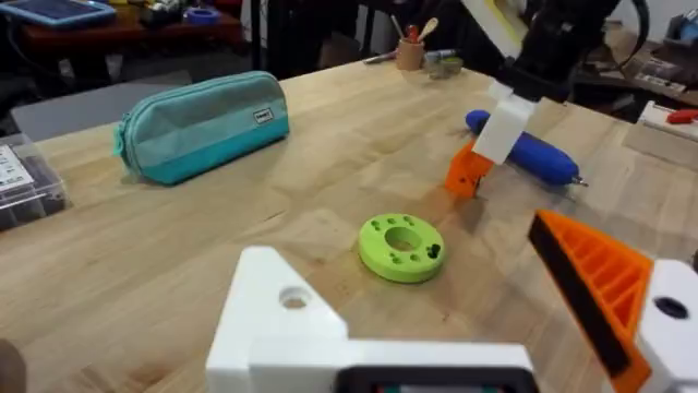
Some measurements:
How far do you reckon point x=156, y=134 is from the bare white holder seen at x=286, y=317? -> Around 40.6 centimeters.
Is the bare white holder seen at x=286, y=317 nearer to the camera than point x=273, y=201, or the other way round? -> The bare white holder seen at x=286, y=317.
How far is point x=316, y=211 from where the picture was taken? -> Around 46.4 centimeters.
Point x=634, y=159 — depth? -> Around 66.4 centimeters.
